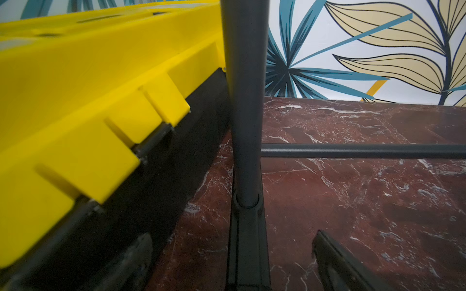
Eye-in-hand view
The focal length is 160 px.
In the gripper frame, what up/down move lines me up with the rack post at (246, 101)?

Up 6.7 centimetres.

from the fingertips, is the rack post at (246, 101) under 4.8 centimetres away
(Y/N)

N.

